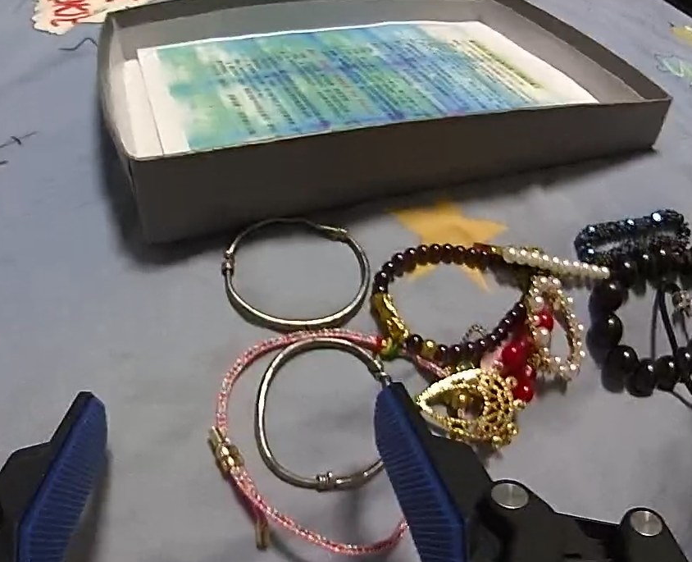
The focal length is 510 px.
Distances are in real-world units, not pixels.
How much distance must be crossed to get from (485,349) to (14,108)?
10.45 inches

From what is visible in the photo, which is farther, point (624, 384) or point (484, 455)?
point (624, 384)

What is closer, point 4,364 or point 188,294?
point 4,364

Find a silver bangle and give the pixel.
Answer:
[313, 418]

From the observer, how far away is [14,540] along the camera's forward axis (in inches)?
2.33

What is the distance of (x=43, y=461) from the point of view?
0.257 ft

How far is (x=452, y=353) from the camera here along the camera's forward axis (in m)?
0.166

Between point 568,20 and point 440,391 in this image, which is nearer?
point 440,391

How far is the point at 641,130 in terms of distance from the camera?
0.241 metres

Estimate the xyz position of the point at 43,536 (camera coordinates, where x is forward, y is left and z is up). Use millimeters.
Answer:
(66, 48, -44)

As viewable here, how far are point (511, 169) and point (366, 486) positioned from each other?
15.1 centimetres

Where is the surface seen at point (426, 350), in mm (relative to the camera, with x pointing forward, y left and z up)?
(163, -27, -22)

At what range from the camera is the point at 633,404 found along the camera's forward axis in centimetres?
18.1

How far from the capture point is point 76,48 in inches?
10.94

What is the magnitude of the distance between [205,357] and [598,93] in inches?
11.64

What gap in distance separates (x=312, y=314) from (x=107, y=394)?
0.070 m

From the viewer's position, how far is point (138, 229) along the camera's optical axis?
174mm

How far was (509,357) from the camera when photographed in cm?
16.3
